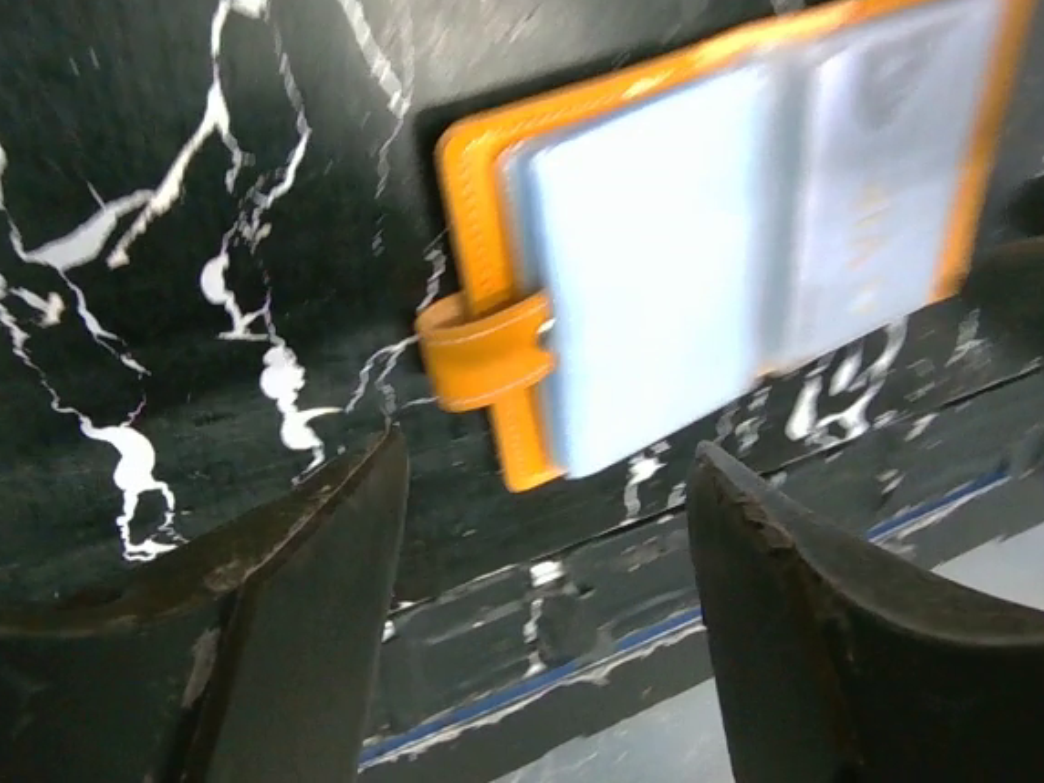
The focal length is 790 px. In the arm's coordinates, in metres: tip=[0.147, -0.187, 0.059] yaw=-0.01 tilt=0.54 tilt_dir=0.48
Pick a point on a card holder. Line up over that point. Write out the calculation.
Card holder: at (714, 207)
Going straight down, the gripper lands at: (480, 365)
Gap right in the image ≈ 0.061 m
Gap up in the image ≈ 0.023 m
Image right, in the arm's axes = (cos(yaw), sin(yaw)) = (cos(-0.01), sin(-0.01)) = (1.000, -0.010)
Image up, in the arm's axes = (-sin(yaw), cos(yaw)) = (0.010, 1.000)
Move = gap right × image right + gap up × image up = 0.061 × (1.000, -0.010) + 0.023 × (0.010, 1.000) = (0.061, 0.022) m
New position = tip + move = (0.147, -0.187) + (0.061, 0.022) = (0.208, -0.165) m
Length of the move = √(0.061² + 0.022²) = 0.065 m
Lined up already (within 0.02 m)? 0.065 ≥ 0.02, so no
